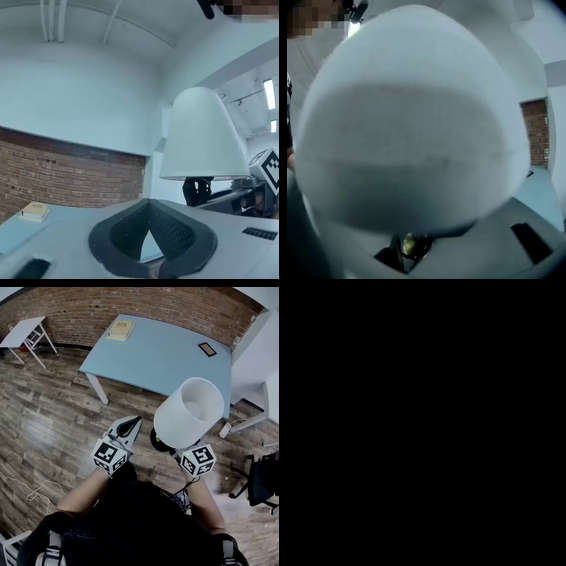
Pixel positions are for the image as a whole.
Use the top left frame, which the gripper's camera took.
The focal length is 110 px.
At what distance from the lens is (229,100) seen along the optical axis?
2126mm

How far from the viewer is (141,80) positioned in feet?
5.15

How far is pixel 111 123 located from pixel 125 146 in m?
0.31

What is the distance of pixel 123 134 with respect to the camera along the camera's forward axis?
1.22 metres

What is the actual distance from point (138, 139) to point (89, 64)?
1.25m

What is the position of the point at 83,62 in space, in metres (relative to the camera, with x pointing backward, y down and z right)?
(-1.205, -1.053, -0.779)

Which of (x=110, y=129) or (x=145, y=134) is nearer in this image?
(x=110, y=129)

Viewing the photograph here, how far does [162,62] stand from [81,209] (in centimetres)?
258.8

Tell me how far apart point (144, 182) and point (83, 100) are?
1.24 metres

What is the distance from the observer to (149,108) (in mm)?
1497

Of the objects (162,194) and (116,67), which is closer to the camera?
(162,194)

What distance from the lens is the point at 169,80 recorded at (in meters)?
1.51

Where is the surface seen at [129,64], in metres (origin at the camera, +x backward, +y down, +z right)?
(-1.571, -1.250, -0.171)

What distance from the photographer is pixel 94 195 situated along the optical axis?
1.03 m

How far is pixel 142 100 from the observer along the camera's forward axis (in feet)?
4.85

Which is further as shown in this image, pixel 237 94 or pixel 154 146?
pixel 237 94

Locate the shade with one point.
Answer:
[204, 137]

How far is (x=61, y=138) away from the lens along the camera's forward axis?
0.93 metres
